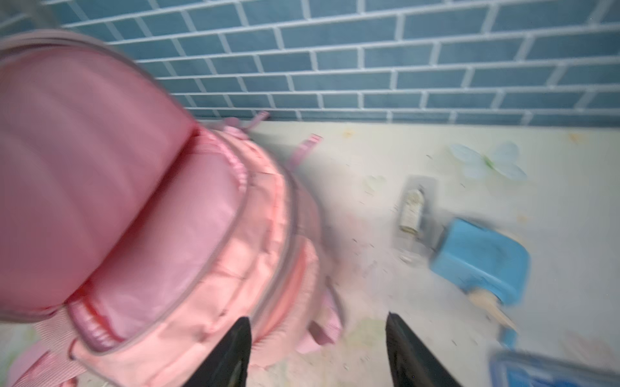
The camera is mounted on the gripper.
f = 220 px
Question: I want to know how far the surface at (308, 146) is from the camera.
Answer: 18.4 inches.

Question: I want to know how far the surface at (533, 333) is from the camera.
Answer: 9.4 inches.

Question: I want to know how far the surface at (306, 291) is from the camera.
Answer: 9.0 inches.

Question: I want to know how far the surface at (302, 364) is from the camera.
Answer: 10.2 inches.

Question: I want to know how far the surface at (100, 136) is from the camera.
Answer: 8.7 inches.

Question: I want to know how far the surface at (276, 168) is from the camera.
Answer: 10.3 inches.

